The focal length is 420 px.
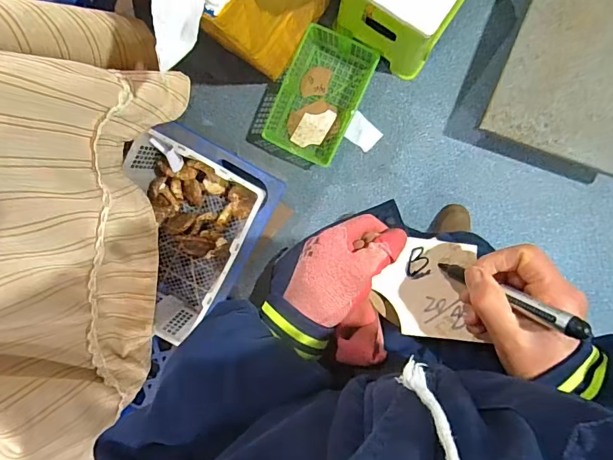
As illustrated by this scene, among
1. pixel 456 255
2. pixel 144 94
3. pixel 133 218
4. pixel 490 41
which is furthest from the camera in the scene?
pixel 490 41

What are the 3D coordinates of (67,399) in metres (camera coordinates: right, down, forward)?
(-0.521, 0.370, 0.920)

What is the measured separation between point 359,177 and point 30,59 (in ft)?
2.802

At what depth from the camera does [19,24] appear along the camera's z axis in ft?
2.314

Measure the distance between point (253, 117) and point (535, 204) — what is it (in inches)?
34.16

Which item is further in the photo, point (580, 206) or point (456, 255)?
point (580, 206)

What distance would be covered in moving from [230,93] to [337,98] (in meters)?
0.323

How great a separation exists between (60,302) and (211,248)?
38.0 centimetres

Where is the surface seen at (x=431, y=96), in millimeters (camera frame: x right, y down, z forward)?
(358, -381, 1205)

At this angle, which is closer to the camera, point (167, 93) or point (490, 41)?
point (167, 93)

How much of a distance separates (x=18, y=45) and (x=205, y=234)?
1.981ft

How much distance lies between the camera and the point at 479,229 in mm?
1260

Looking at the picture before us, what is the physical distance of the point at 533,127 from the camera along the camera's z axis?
42.25 inches

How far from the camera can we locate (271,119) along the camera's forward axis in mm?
1184

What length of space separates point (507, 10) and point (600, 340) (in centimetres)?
112.5

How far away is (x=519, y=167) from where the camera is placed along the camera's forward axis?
3.952ft

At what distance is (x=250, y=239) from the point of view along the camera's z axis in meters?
1.164

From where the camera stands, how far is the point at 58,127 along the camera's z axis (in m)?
0.747

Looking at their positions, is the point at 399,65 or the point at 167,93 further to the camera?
the point at 399,65

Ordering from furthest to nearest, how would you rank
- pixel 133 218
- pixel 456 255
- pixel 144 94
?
pixel 133 218 → pixel 144 94 → pixel 456 255

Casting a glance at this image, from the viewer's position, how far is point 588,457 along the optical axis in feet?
0.533

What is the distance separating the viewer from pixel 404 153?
1.256 metres

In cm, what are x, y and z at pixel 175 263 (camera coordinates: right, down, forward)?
(-37.7, 9.7, 121.3)
